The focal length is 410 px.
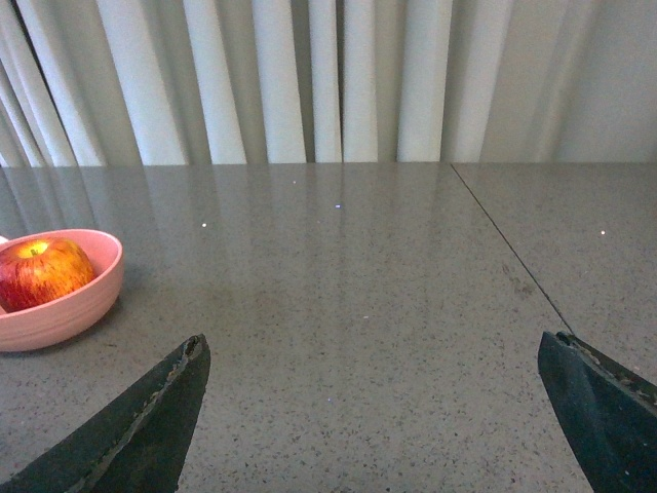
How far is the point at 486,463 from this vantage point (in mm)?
242

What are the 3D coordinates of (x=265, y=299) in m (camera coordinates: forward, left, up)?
(0.387, 0.060, -0.045)

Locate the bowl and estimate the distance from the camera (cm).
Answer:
[62,309], 30.2 cm

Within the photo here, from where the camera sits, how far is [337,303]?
380mm

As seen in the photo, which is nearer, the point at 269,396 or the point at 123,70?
the point at 269,396

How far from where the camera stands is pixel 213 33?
611 mm

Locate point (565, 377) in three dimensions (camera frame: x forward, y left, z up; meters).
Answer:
(0.090, -0.052, -0.028)

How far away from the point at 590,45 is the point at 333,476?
2.454ft

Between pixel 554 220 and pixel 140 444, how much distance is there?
1.832 feet

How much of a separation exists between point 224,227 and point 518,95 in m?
0.534

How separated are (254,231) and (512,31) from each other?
51.1 cm

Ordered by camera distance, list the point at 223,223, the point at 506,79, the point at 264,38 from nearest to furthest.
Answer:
the point at 223,223
the point at 264,38
the point at 506,79

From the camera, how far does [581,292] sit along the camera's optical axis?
38.8 centimetres

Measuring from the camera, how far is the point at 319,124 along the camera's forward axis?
27.19 inches

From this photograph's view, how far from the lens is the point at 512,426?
0.862ft

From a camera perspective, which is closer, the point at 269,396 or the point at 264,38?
the point at 269,396

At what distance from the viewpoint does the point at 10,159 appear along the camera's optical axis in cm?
75.0

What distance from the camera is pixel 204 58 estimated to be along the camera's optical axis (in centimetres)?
62.7
